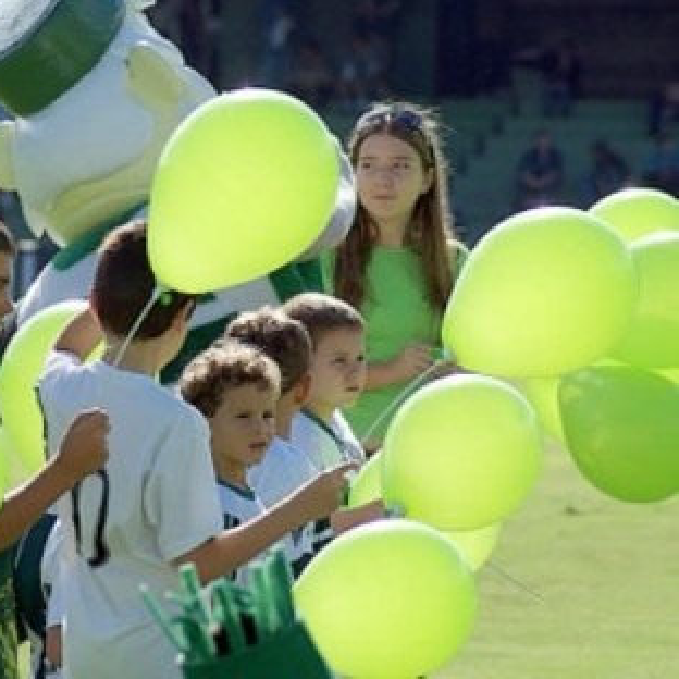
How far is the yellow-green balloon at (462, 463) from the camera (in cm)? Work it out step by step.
Opposite edges: (382, 453), (542, 453)
True size: about 28.0 cm
Apparent size = 542 - 382 = 160 px
Focal length: about 6460 px
Depth = focal length * true size / apparent size = 6460 * 28.0 / 160 = 1130.5 cm
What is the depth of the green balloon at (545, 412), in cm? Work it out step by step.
Opposite edges: (554, 378), (559, 441)
True size: about 12.6 cm
Apparent size = sqrt((559 - 554)^2 + (441 - 378)^2) = 63 px
Depth = focal length * true size / apparent size = 6460 * 12.6 / 63 = 1292.0 cm
